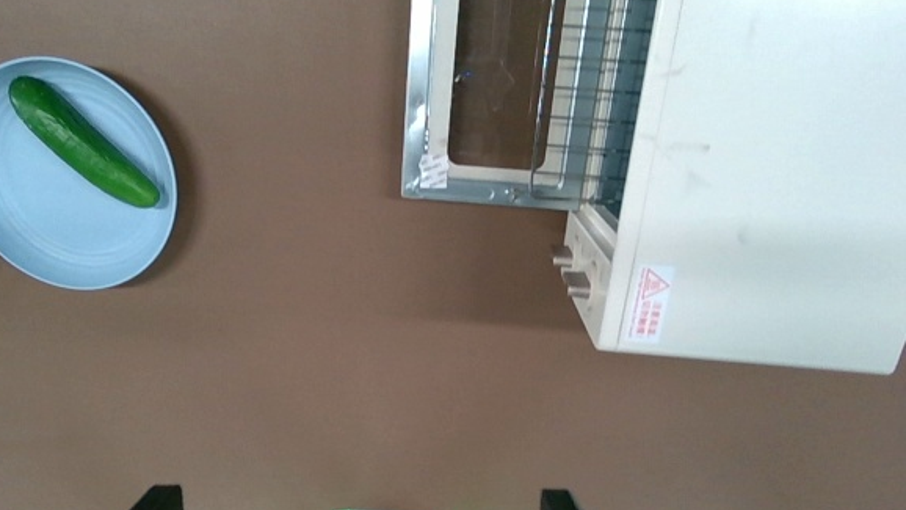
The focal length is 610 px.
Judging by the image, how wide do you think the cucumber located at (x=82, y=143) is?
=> about 4.2 centimeters
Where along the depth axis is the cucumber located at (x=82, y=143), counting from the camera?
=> about 55.6 centimeters
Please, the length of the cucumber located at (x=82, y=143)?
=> about 16.1 centimeters
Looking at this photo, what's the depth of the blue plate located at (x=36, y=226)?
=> about 61.9 centimeters
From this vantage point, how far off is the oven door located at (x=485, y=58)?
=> about 54.9 centimeters
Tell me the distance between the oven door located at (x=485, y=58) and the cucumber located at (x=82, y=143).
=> about 38.0 centimeters
